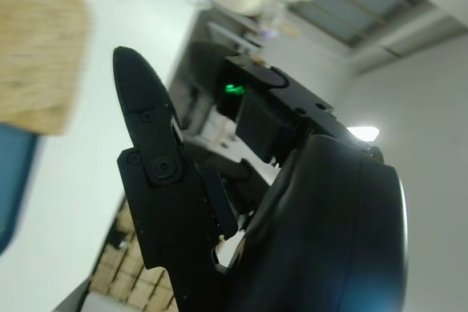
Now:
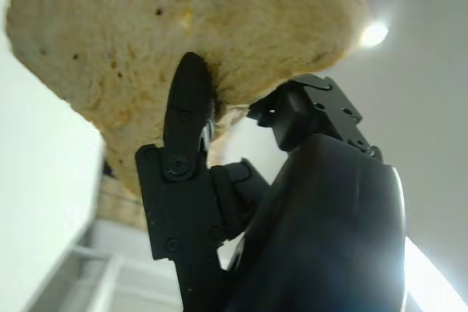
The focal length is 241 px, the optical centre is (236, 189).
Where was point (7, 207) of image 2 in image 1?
[21, 243]
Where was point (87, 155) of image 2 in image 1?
[96, 212]
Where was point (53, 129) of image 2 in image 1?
[75, 185]
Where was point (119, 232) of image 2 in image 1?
[108, 307]
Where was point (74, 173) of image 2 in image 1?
[81, 226]
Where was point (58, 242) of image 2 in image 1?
[49, 293]
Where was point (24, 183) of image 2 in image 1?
[40, 225]
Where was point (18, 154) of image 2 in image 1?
[44, 199]
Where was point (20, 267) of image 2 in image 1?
[12, 306]
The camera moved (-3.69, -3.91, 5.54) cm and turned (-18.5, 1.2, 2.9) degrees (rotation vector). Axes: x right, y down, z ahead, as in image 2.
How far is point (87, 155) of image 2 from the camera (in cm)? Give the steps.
Same point in image 1: (96, 212)
Lens distortion: small
With the camera's turn undone = (96, 212) rotated by (18.5, -1.2, -2.9) degrees = (86, 141)
Shift in y = 141 − 155 = -14 px
Pixels from centre = 141 − 189 = -48 px
Depth = (focal length × move down − pixels from centre × move ahead) / shift = (241 × (-3.91) − (-48) × 5.54) / (-14) = (-942.31 − (-265.92)) / (-14) = -676.39 / (-14) = 48.3 cm
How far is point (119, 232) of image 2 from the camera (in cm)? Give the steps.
Same point in image 1: (108, 307)
Lens distortion: small
With the camera's turn undone = (108, 307) rotated by (18.5, -1.2, -2.9) degrees = (118, 228)
Shift in y = 228 − 232 = -4 px, too small to triangulate
Depth ≈ 332.7 cm
